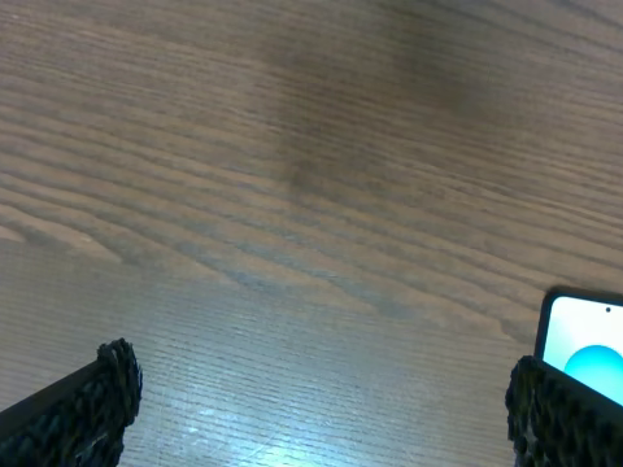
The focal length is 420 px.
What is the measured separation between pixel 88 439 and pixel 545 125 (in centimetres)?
29.3

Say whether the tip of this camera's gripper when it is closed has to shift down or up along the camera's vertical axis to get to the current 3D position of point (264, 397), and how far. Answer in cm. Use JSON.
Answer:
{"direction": "down", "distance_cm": 6.9}

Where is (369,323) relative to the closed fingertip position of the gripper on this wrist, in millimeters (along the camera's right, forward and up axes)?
(35, 171, -23)

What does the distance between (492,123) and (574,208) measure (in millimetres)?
77

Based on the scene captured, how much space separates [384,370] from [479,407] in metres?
0.066

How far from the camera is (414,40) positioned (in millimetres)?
271

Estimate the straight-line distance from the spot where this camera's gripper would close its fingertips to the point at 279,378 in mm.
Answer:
180

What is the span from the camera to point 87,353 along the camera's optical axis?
0.865 ft

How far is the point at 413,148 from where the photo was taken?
269 mm

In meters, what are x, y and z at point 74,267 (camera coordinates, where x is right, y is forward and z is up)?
(-0.147, 0.265, -0.021)

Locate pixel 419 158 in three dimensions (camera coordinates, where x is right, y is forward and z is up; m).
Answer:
(0.070, 0.269, 0.048)

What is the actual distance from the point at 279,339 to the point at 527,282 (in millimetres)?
163

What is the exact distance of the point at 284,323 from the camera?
0.870 ft

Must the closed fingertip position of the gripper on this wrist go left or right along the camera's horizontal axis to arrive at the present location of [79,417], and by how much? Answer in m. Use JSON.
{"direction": "left", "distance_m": 0.047}

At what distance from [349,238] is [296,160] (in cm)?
6.0

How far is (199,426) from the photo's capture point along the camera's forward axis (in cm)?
26.3

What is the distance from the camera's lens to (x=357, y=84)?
0.270 m

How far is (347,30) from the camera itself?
0.271 meters

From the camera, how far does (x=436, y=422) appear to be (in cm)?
26.4

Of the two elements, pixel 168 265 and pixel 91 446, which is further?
pixel 168 265

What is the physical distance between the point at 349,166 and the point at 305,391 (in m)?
0.144

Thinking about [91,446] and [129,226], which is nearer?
[91,446]

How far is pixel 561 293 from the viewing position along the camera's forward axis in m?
0.267

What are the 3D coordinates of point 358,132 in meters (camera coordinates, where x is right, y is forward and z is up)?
(0.030, 0.269, 0.064)
